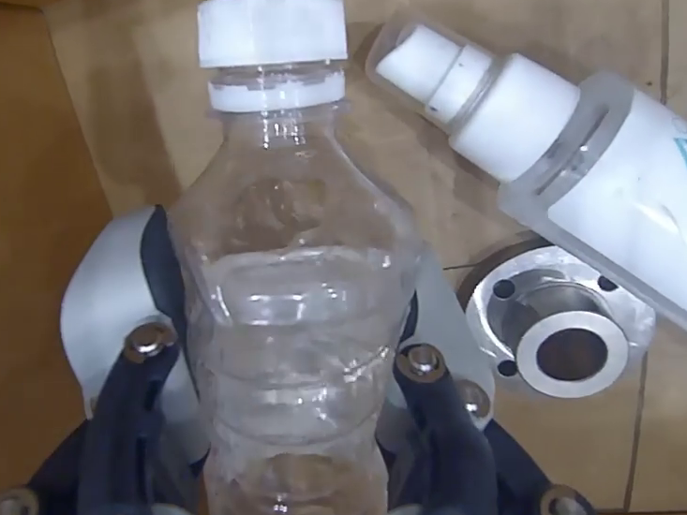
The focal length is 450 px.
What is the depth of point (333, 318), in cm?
9.9
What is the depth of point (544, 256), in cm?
14.3
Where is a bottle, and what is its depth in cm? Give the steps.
Position in the image: (297, 257)
Edges: (185, 278), (420, 247)
Apparent size = sqrt((420 - 185)**2 + (278 - 247)**2) = 237 px
True size ~ 5.6 cm
Distance = focal length * true size / apparent size = 450 * 5.6 / 237 = 10.6 cm
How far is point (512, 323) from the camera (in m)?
0.148
